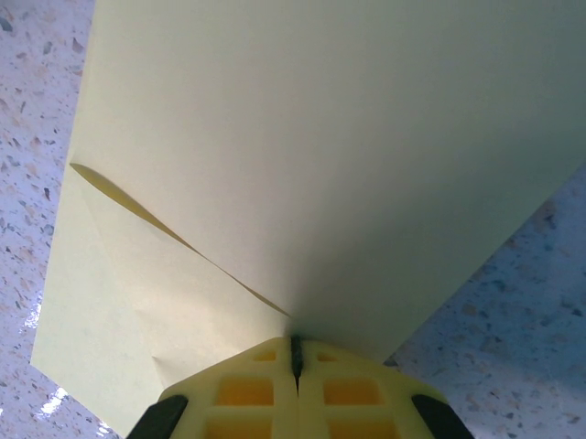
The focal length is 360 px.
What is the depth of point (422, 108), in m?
0.063
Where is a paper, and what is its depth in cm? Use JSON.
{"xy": [330, 157], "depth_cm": 7.2}
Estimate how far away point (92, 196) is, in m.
0.096
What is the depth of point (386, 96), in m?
0.064
